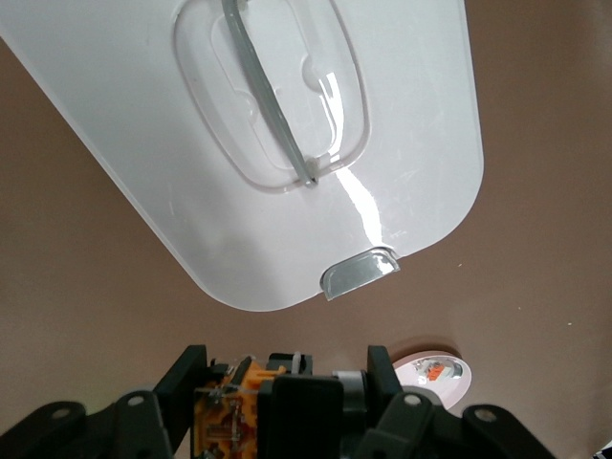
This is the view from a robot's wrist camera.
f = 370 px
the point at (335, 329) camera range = 22 inches
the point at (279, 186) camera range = 10 inches
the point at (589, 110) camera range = 17 inches
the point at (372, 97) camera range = 9 inches
